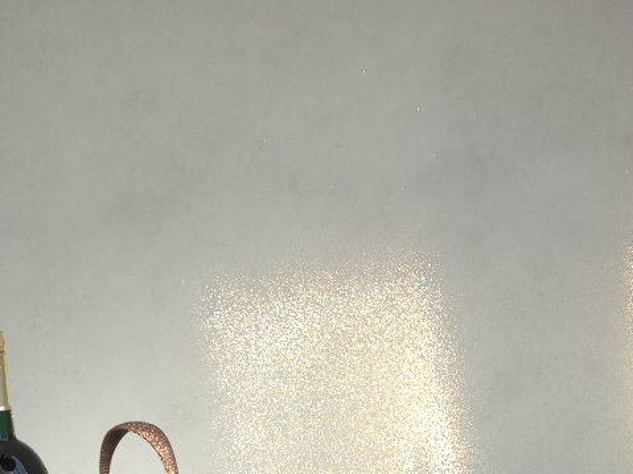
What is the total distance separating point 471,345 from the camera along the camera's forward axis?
15.0ft

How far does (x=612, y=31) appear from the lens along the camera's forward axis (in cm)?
459

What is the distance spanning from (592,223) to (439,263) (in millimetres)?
600

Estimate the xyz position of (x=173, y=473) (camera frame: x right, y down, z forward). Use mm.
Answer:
(-161, 262, 1260)

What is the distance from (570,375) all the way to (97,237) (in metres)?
1.96

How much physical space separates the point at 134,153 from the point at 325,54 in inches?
34.6

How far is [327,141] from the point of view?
183 inches

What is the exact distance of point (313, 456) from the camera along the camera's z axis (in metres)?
4.60

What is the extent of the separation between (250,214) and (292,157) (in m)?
0.29

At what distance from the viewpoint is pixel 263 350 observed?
464 centimetres

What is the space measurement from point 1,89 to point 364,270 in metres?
1.69

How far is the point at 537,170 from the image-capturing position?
458 centimetres

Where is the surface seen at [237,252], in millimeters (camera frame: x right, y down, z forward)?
(-325, 66, 4672)

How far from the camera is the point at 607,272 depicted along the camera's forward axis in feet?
14.9

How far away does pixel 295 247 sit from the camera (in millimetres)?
4651

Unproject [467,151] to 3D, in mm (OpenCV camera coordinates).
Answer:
(587, -333, 4611)

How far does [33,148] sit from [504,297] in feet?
6.58

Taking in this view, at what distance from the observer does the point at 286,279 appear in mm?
4647
